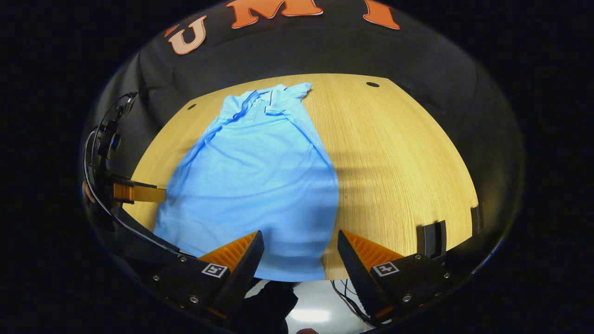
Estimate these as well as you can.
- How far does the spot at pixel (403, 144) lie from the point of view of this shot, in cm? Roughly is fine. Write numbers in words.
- twenty-four centimetres
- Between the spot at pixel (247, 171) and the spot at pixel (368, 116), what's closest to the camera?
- the spot at pixel (247, 171)
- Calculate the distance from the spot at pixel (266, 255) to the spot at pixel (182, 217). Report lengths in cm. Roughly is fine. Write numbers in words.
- eighteen centimetres
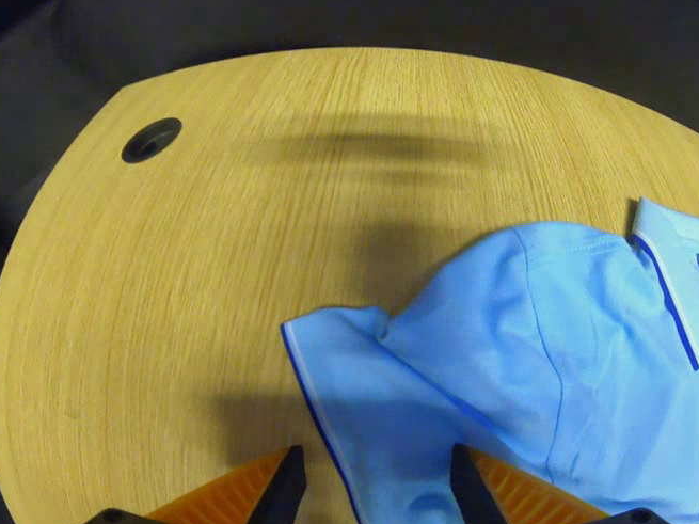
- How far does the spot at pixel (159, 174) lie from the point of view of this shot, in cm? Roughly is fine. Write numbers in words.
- twenty-one centimetres
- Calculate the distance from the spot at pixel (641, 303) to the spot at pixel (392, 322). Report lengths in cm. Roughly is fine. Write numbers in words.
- fourteen centimetres
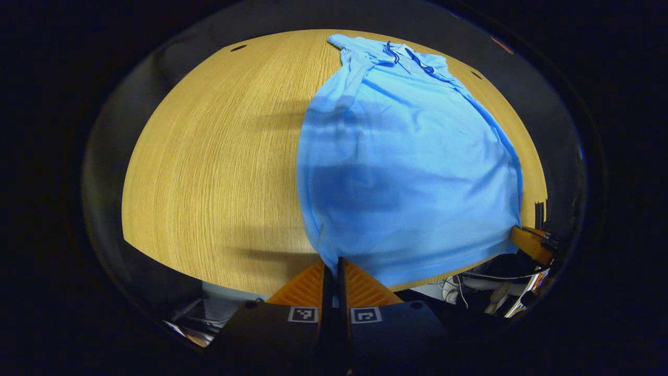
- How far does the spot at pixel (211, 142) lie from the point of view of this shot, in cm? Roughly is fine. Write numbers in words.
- seventeen centimetres
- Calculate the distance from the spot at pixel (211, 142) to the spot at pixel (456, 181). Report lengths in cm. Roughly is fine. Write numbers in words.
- thirty-one centimetres
